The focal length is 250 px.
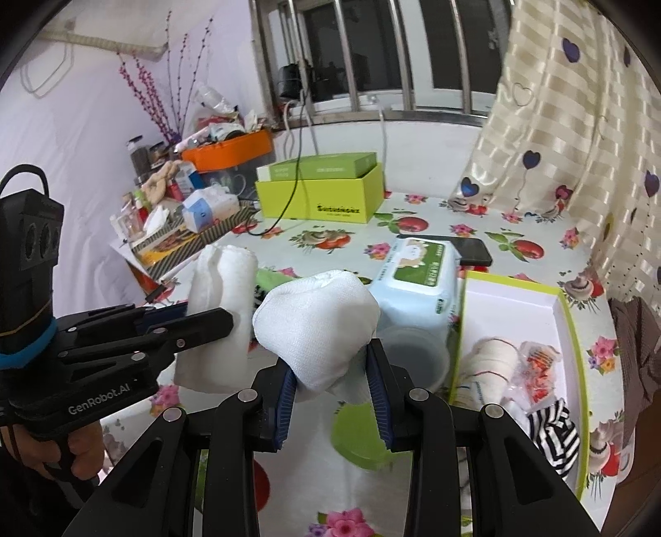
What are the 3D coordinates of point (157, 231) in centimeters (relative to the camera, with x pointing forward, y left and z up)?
(62.8, 52.0, 15.0)

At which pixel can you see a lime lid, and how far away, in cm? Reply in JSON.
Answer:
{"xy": [364, 434], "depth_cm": 14.6}

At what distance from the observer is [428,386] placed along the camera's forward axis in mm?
169

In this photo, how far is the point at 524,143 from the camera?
1.068ft

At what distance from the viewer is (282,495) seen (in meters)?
0.156

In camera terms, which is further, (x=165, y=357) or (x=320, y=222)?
(x=320, y=222)

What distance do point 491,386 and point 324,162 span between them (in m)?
0.456

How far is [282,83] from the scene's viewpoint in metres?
0.579

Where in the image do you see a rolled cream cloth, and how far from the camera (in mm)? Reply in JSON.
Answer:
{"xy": [488, 368], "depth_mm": 174}

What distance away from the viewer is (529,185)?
387 millimetres

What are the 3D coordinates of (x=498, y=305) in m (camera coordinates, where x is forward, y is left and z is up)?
(0.281, -0.221, -0.033)

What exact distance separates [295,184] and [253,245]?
0.512ft

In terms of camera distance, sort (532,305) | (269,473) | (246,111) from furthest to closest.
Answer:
(246,111), (532,305), (269,473)

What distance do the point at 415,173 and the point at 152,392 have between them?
0.637 meters

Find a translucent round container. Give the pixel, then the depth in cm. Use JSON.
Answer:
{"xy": [413, 355], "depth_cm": 19.7}

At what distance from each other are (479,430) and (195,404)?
0.280 metres

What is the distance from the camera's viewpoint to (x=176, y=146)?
0.626m

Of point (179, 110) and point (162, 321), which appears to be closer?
point (162, 321)

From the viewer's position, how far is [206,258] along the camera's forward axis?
0.159 metres

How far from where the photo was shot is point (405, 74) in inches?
16.47
